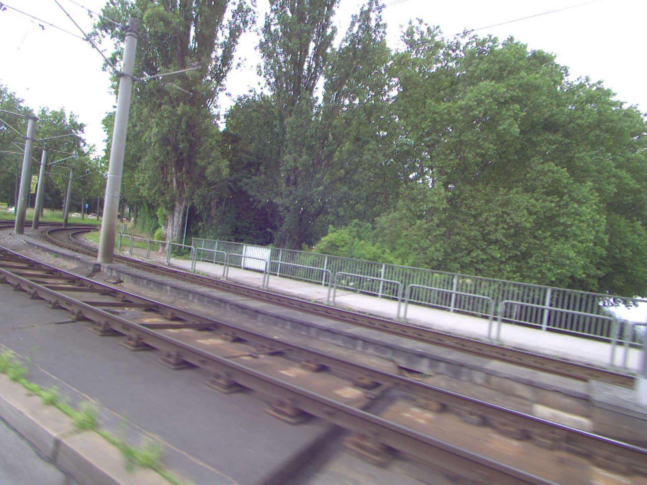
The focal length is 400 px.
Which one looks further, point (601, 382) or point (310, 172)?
point (310, 172)

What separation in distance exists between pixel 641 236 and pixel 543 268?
28.4 metres

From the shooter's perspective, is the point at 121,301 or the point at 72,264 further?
the point at 72,264

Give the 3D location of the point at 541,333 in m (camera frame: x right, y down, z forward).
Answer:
(5.73, 2.32, 10.84)

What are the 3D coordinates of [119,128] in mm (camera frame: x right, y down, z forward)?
(-5827, -3133, 11172)

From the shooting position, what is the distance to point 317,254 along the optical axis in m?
16.2

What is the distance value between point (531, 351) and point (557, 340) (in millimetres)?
2004

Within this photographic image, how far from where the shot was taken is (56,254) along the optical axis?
43.5ft

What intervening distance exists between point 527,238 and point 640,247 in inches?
686

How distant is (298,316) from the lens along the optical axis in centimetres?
673

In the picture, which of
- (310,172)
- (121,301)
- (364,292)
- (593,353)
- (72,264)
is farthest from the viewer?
(310,172)

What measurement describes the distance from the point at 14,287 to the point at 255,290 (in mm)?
5764

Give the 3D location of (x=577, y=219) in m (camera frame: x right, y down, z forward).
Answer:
(16.39, -1.40, 26.93)

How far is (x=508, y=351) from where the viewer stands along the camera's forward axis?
24.4ft

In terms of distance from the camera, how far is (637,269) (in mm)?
40249

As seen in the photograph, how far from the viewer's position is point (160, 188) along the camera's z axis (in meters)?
25.0

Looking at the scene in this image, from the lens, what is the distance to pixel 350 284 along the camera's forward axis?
15.1m

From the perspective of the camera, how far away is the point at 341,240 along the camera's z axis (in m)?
16.6

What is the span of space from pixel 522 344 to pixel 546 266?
1925 cm

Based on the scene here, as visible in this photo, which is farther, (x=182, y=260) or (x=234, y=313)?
(x=182, y=260)

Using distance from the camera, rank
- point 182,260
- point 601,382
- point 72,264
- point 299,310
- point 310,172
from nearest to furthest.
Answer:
point 601,382, point 299,310, point 72,264, point 182,260, point 310,172

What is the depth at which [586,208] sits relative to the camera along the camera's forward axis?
2817cm

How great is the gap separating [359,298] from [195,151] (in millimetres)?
15861
